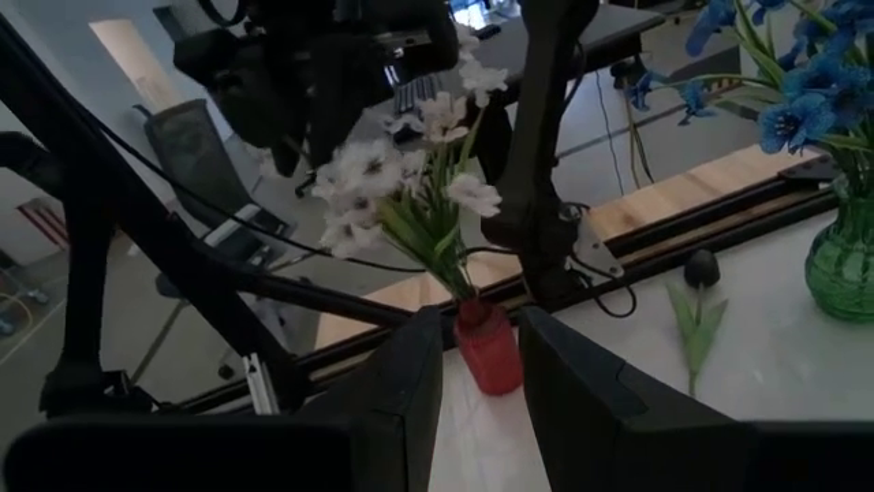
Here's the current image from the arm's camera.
Q: So is the leaf at (699,343) closer to the fingertips, or the flower at (796,122)? Reply in plain English.
A: The flower — that one's closer.
Q: Would you say the red vase is left or right of the gripper? Reply in plain English.
A: Right for the red vase.
Q: how far away is the red vase from the camera in this shot
Reply in plain English.
A: The depth is 44.1 cm.
Q: What is the vertical displacement of the red vase from the gripper axis in the gripper's own frame? Reply in plain English.
A: The red vase is 17.4 cm down.
